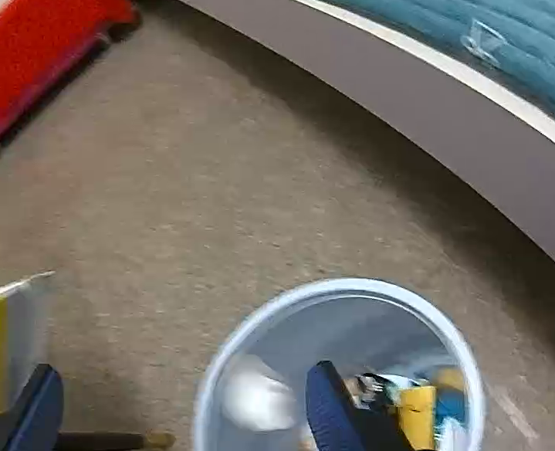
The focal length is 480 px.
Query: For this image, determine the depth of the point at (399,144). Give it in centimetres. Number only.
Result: 78.8
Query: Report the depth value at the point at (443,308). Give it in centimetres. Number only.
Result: 62.9
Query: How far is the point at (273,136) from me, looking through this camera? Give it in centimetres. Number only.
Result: 91.0
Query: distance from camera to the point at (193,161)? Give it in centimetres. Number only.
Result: 96.6
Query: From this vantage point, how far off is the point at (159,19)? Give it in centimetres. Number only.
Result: 134.9
